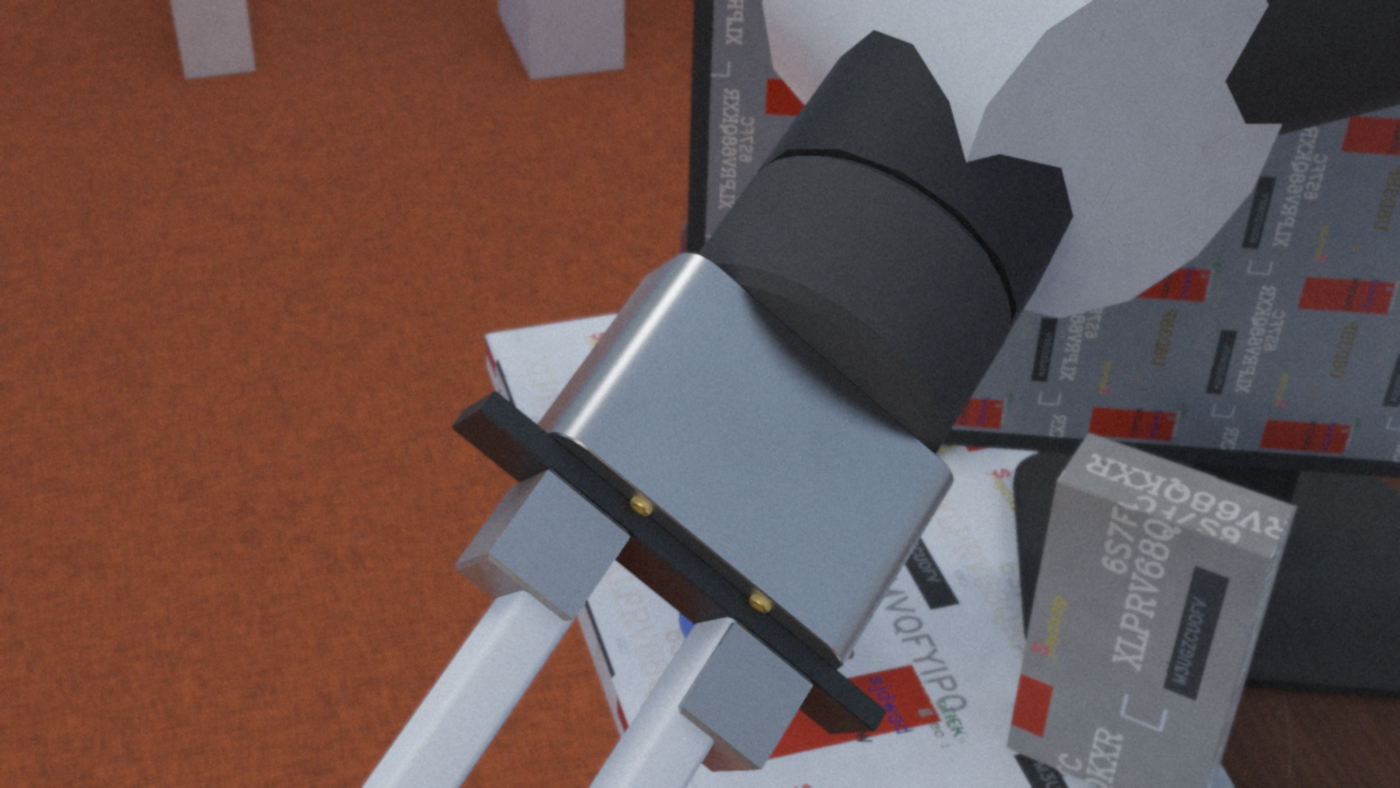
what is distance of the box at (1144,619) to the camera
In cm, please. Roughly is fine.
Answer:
~82cm.
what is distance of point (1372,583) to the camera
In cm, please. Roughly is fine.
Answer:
~100cm.
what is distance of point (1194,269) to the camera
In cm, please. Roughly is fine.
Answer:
~89cm.
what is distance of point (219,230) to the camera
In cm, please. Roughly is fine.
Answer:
~291cm.
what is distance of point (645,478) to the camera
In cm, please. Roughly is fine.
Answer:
~39cm.
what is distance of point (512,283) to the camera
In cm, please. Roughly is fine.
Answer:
~282cm.
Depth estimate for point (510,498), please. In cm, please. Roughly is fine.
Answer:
~40cm.
